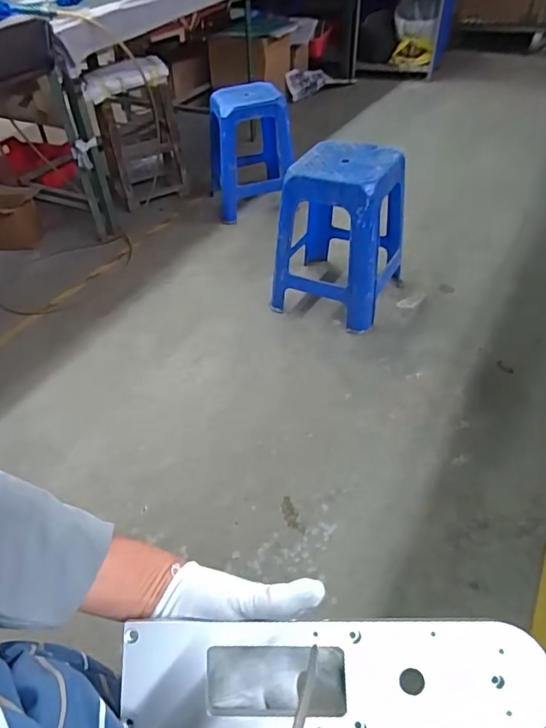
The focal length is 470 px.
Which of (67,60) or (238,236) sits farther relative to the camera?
(238,236)

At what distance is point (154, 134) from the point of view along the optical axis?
1983 mm

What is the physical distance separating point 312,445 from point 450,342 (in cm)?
49.2

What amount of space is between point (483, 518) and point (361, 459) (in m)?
0.278

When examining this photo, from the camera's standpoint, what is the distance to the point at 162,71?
5.461 feet

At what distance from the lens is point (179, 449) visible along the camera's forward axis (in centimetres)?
119.8

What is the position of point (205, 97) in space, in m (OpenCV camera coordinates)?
(-0.321, -1.200, 2.287)

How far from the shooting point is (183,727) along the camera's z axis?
12.17 inches

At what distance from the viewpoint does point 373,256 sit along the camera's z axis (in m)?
1.288

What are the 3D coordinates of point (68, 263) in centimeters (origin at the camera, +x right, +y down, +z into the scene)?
(-75.2, -36.0, 172.5)

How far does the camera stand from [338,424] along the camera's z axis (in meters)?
1.197

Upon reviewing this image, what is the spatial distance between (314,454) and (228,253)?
0.904 m

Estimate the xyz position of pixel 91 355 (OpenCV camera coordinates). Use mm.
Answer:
(-576, -22, 1465)

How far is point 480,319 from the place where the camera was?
138.2 centimetres

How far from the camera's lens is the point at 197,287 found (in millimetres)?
1661

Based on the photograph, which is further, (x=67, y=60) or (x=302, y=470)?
(x=67, y=60)

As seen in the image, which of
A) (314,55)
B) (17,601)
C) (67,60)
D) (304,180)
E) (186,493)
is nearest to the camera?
(17,601)

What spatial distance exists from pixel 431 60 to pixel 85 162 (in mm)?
1582

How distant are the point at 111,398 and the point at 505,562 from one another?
104.8 centimetres

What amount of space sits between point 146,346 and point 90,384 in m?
0.210

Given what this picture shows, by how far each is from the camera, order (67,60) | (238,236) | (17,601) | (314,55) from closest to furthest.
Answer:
(17,601) < (67,60) < (238,236) < (314,55)

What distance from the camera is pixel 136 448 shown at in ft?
3.963

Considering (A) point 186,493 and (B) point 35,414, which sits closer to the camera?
(A) point 186,493
